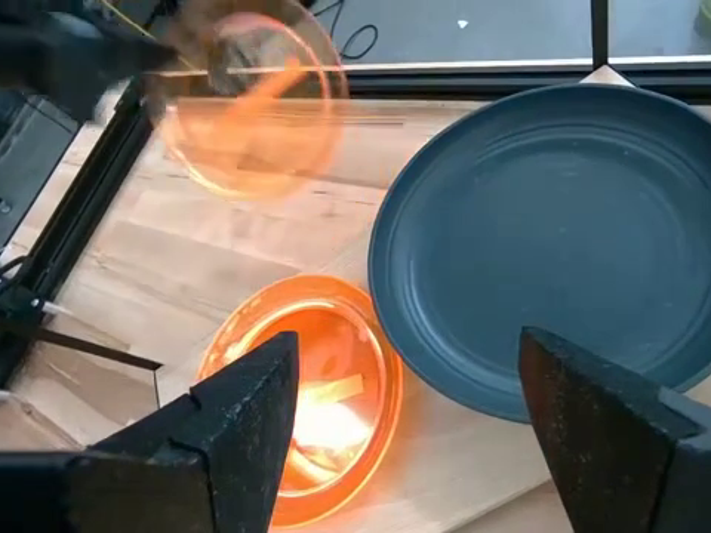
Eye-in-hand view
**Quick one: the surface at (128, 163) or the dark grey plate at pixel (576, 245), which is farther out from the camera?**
surface at (128, 163)

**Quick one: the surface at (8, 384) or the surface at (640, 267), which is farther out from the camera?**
surface at (8, 384)

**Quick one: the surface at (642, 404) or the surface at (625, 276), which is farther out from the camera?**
surface at (625, 276)

